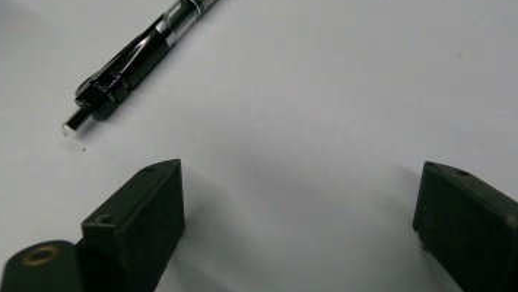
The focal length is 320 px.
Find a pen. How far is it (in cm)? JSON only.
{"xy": [101, 92], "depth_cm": 11.8}
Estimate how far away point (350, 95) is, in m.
0.13
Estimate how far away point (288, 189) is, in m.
0.11
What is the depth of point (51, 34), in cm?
14.8
